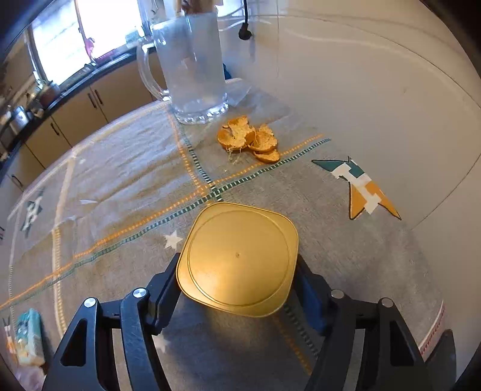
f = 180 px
the gold square lidded container seen at <237, 261> width, estimated ... 6.6cm
